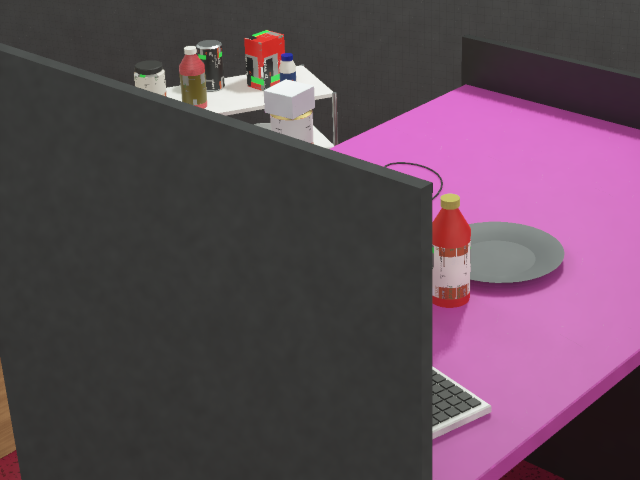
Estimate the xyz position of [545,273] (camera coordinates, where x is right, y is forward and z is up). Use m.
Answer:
(0.363, 2.143, -0.054)

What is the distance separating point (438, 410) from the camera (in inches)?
71.29

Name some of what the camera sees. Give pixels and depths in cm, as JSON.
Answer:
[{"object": "plate", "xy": [512, 252], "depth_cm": 223.9}]

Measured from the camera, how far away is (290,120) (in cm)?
228.4

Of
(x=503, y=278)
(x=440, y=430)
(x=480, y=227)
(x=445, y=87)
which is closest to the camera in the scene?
(x=440, y=430)

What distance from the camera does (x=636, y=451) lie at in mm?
3019

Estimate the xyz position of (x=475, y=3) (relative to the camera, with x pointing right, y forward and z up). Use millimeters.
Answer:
(520, 4448, 791)

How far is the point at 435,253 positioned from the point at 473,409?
0.323 m

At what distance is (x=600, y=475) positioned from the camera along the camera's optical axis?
3122mm

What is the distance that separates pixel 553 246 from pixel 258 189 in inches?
31.36

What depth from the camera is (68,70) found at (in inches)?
70.00

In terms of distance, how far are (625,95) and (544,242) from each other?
1.923 ft

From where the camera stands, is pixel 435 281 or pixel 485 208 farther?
pixel 485 208

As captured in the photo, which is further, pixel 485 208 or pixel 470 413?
pixel 485 208

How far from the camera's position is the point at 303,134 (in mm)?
2302

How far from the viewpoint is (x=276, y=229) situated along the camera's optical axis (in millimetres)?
1592

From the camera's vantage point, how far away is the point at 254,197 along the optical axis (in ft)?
5.244

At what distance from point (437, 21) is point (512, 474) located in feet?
6.076
